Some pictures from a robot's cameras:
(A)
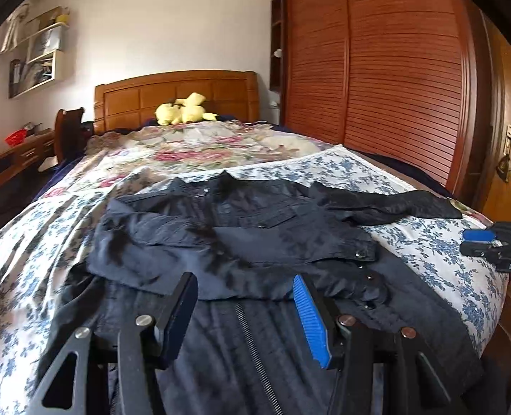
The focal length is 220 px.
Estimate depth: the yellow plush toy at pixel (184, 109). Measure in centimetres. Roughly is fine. Approx. 153 cm.
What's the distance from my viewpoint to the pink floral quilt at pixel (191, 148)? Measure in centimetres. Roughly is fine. Approx. 113 cm.
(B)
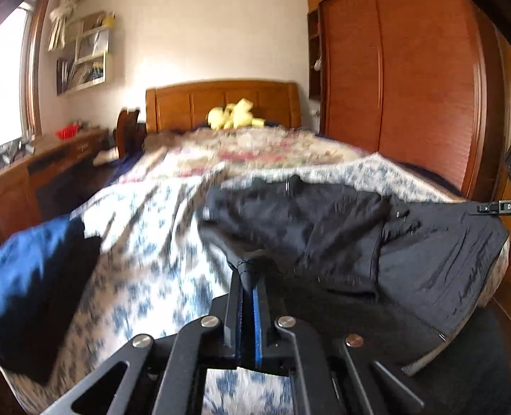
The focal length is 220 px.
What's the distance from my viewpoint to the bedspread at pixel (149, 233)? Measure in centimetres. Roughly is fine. Approx. 48 cm.
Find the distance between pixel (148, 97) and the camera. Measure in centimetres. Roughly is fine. Approx. 167 cm.
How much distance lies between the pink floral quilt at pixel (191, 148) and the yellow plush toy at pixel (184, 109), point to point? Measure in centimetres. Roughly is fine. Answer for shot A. Approx. 63 cm.
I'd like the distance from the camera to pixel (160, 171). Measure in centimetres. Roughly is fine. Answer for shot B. Approx. 96 cm.
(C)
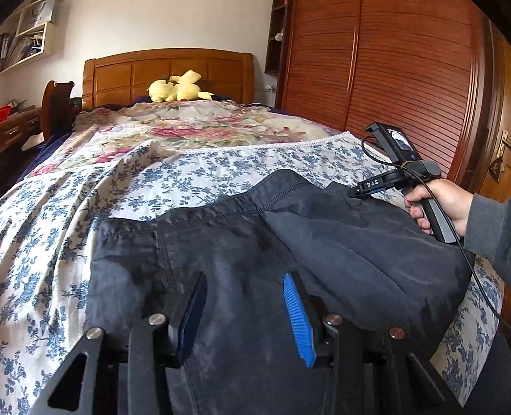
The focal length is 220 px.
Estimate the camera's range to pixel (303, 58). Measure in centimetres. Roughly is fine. Approx. 131 cm.
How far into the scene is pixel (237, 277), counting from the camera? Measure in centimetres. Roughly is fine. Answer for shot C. Approx. 20 cm.
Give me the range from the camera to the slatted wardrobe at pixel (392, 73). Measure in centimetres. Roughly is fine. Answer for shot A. Approx. 72 cm.
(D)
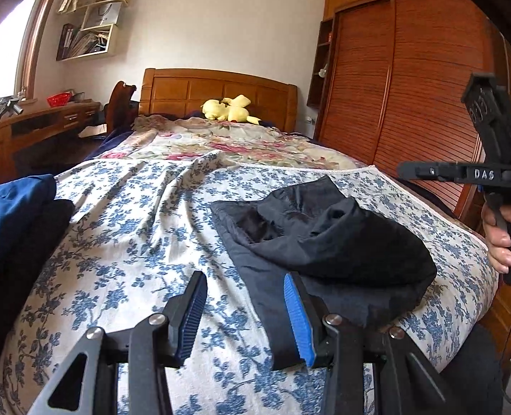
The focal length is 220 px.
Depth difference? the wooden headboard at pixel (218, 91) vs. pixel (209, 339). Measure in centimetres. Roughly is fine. Approx. 158 cm.
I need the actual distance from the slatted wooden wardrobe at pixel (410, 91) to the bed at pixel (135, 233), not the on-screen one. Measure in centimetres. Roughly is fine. Approx. 144 cm.
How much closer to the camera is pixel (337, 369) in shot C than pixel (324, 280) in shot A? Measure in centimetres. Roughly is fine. 20 cm.
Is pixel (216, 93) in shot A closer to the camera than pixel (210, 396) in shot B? No.
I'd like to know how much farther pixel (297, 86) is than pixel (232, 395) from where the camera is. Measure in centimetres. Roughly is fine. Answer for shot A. Approx. 133 cm.
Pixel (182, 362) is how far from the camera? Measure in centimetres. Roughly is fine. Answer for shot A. Approx. 16 cm.
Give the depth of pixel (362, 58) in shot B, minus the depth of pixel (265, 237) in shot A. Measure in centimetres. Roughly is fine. 80 cm.
